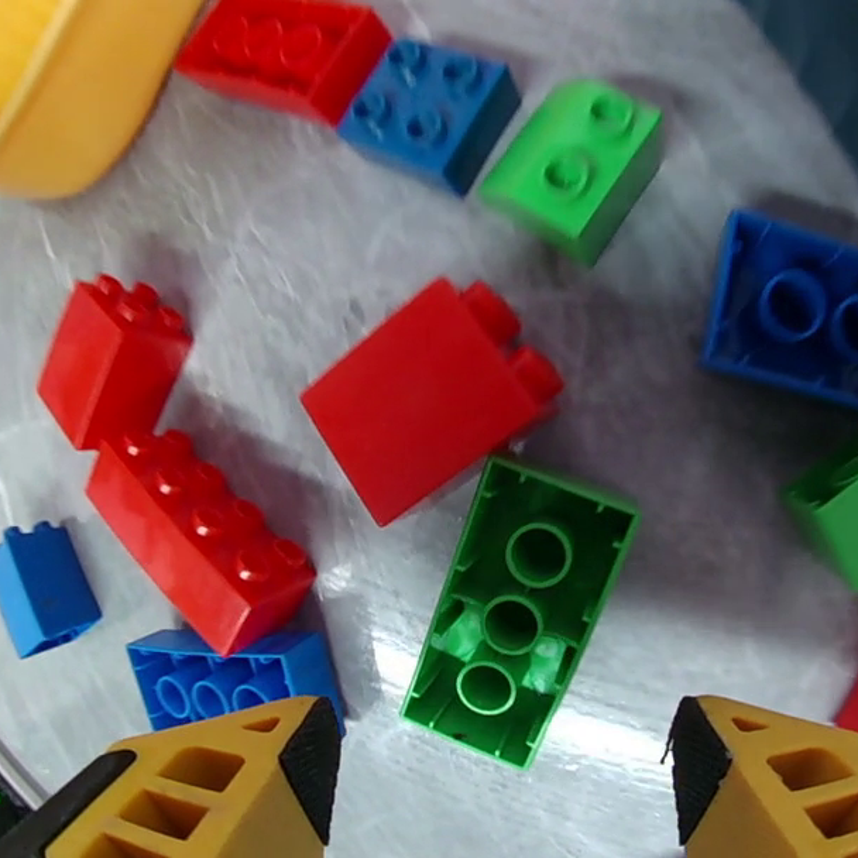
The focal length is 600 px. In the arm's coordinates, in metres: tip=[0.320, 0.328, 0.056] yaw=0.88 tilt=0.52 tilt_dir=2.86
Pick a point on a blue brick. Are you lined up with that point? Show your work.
Blue brick: at (435, 109)
Spot straight below the gripper: (541, 666)
Offset right in the picture ≈ -0.021 m
Offset up in the picture ≈ 0.121 m
Picture right, in the arm's axes = (cos(yaw), sin(yaw)) = (cos(0.88), sin(0.88)) = (0.637, 0.771)
Picture up, in the arm's axes = (-sin(yaw), cos(yaw)) = (-0.771, 0.637)
Move = offset right * picture right + offset up * picture up = -0.021 * (0.637, 0.771) + 0.121 * (-0.771, 0.637) = (-0.107, 0.061) m
Goal = tip + move = (0.320, 0.328) + (-0.107, 0.061) = (0.213, 0.389) m
Distance to move = sqrt((-0.107)^2 + 0.061^2) = 0.123 m
Lined up (within 0.02 m)? 0.123 >= 0.02, so no
